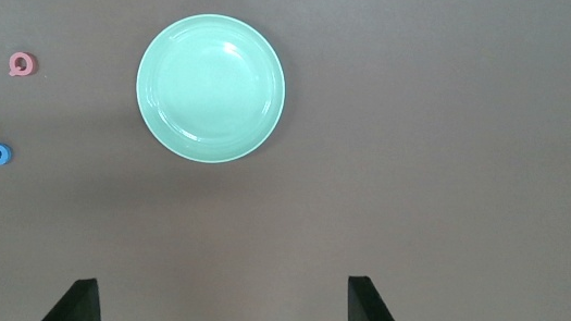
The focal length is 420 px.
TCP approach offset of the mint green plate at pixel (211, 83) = 43 centimetres
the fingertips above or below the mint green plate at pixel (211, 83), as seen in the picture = below
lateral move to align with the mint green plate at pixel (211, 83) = 4 centimetres left
